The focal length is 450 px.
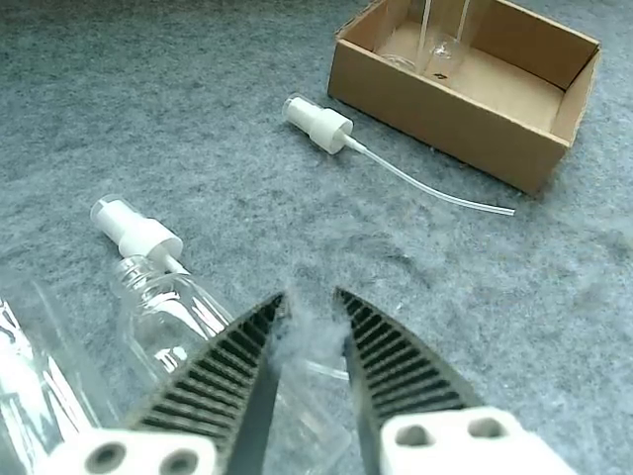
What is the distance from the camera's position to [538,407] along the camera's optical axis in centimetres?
20.1

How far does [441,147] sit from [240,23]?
0.18 m

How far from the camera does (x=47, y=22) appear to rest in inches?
12.04

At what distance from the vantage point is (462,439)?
0.243 feet

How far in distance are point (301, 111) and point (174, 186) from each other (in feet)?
0.29

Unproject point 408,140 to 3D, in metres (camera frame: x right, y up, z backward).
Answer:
(0.062, 0.063, -0.298)

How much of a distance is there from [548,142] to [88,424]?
0.865 feet

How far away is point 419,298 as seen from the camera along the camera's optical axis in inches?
8.85

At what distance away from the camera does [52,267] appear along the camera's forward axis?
201 mm

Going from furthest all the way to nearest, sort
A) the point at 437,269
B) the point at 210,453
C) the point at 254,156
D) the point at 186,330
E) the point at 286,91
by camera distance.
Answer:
the point at 286,91
the point at 254,156
the point at 437,269
the point at 186,330
the point at 210,453

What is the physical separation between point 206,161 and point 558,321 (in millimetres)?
208

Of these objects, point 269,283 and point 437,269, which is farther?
point 437,269

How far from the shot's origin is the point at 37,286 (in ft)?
0.64

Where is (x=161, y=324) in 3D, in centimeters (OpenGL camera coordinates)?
(-6.7, -3.9, -19.4)

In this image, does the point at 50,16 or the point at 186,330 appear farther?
the point at 50,16

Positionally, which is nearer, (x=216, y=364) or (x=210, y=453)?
(x=210, y=453)

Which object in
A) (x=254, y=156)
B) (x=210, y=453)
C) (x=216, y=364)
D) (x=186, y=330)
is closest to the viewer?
(x=210, y=453)

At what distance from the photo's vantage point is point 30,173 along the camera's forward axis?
0.23m

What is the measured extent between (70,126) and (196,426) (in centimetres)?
22.7

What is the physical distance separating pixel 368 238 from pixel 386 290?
1.26 inches

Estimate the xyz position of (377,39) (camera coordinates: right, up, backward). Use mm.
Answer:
(47, 150, -344)

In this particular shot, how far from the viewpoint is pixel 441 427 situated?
77mm

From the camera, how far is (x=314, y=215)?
245 millimetres
